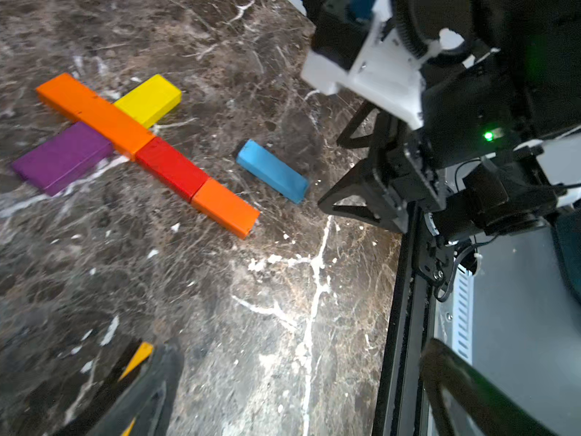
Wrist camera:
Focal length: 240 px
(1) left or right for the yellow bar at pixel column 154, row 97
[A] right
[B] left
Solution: B
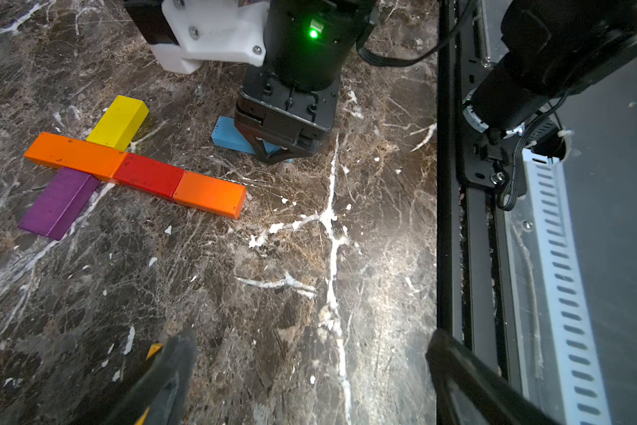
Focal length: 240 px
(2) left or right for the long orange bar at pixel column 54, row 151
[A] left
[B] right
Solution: A
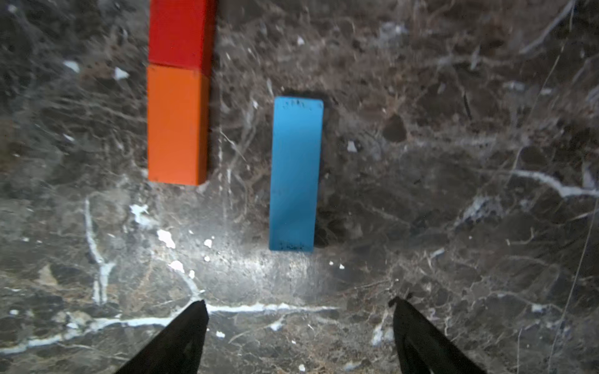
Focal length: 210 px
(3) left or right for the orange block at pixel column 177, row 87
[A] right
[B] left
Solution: B
